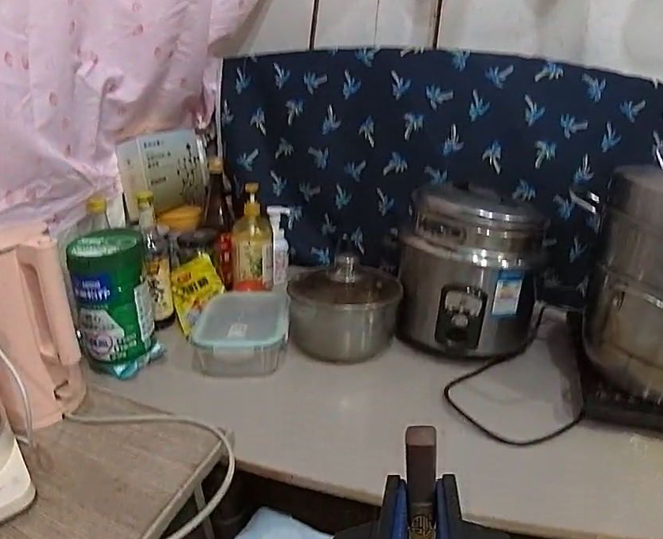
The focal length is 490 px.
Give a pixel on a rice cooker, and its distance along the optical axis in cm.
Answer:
(472, 280), 70.6 cm

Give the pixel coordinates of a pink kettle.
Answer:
[25,316]

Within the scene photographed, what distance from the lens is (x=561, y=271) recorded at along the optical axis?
0.94 metres

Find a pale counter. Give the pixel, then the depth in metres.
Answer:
(381, 419), 0.625 metres

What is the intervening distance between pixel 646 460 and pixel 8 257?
0.85m

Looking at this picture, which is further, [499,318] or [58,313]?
[499,318]

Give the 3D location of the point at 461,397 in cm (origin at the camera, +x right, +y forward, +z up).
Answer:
(18.8, 67.3, -18.5)

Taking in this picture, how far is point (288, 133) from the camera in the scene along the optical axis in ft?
3.50

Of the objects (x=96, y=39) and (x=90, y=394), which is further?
(x=96, y=39)

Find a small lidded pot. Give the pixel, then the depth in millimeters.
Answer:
[345, 312], 735 millimeters

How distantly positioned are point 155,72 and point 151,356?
54.3 cm

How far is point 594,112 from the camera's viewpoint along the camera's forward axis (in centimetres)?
80.1

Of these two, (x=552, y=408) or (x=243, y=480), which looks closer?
(x=243, y=480)

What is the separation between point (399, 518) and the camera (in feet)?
0.31

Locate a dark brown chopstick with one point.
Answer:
(420, 458)

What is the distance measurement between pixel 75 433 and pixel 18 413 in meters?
0.08

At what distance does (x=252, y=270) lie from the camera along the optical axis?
93.8 cm

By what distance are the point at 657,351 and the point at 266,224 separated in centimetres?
73.7

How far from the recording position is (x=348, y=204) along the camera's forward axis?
1.09 metres

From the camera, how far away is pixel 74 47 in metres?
0.68

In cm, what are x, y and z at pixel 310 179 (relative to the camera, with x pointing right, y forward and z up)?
(-5.0, 109.5, 20.6)

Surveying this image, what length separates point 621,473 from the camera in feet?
1.64
